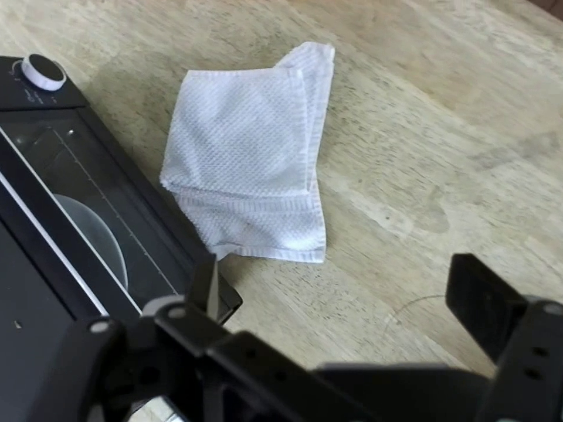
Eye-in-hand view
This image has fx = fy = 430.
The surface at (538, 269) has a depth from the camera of 42 centimeters.
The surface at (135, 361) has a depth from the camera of 11 centimeters.
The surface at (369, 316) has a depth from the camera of 47 centimeters.
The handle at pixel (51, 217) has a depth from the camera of 30 centimeters.
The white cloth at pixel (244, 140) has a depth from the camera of 45 centimeters.
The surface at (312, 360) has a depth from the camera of 49 centimeters.
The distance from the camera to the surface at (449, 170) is 43 centimeters.
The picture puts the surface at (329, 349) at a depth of 48 centimeters.
